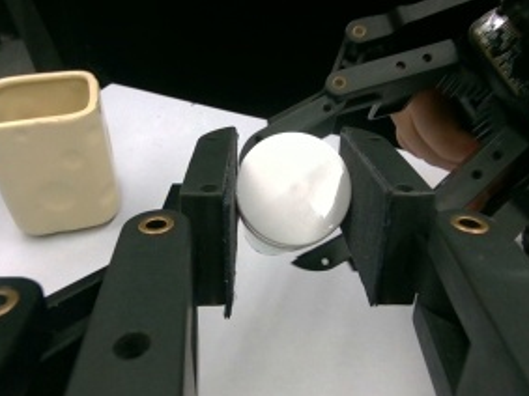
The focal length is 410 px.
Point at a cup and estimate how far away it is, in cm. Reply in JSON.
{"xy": [43, 152], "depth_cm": 27.8}
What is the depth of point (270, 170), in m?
0.086
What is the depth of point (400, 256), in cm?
7.8
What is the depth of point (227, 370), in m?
0.251
